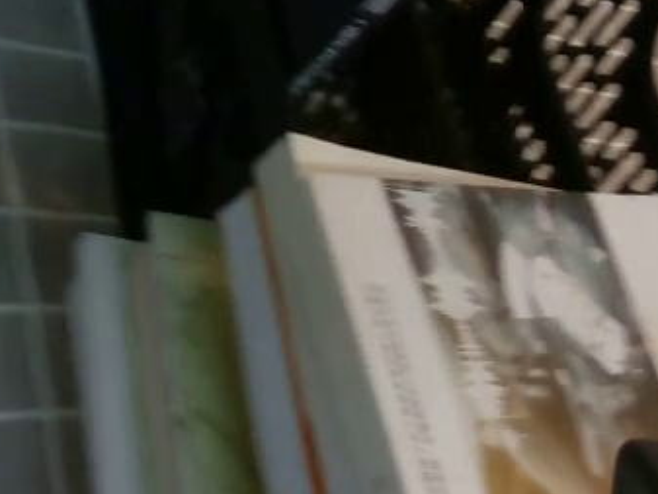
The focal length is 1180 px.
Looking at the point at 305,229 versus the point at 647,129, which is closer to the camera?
the point at 305,229

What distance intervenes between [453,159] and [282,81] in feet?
0.410

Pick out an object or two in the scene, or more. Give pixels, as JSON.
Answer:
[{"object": "top book", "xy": [485, 370]}]

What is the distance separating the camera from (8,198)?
1.440ft

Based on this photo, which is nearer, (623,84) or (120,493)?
(120,493)

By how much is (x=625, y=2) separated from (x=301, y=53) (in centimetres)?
25.2

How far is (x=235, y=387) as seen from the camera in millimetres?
363

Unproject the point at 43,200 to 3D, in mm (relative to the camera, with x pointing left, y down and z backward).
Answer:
(110, -18, -449)

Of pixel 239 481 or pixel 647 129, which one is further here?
pixel 647 129

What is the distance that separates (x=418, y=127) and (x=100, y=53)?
0.142 metres

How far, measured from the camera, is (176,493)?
0.336m

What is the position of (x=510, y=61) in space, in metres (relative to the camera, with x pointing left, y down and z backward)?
(-0.086, -0.088, -0.567)

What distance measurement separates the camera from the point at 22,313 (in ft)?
1.359

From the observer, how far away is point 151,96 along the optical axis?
1.546 feet

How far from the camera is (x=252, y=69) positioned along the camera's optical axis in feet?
1.378

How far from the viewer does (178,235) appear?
0.380 m

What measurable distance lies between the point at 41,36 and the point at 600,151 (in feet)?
0.899

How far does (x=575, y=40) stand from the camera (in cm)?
60.5
